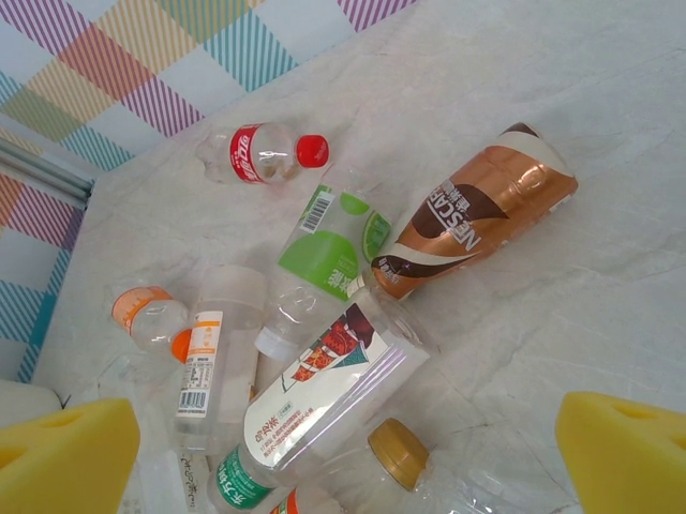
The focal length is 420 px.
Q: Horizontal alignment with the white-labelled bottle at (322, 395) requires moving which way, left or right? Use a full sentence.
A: To grasp the white-labelled bottle at (322, 395), the jaws have to slide left.
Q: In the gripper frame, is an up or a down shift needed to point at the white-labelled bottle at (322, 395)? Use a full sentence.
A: In the gripper's frame, pointing straight at the white-labelled bottle at (322, 395) requires the gripper to move down.
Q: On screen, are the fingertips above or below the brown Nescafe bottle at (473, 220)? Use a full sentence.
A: The fingertips appear below the brown Nescafe bottle at (473, 220) in the picture.
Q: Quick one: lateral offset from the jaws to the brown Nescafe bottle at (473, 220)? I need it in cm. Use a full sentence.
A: The left/right gap between the gripper fingers and the brown Nescafe bottle at (473, 220) measures 7.9 cm right.
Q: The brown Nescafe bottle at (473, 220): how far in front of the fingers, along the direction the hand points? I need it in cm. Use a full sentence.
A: In the pointing direction, the distance still to close between the jaws and the brown Nescafe bottle at (473, 220) is 17.1 cm.
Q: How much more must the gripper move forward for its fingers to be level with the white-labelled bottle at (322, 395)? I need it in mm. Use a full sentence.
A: Moving straight along its axis, the tool tip reaches the level of the white-labelled bottle at (322, 395) after 121 mm.
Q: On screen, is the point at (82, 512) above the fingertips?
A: No.
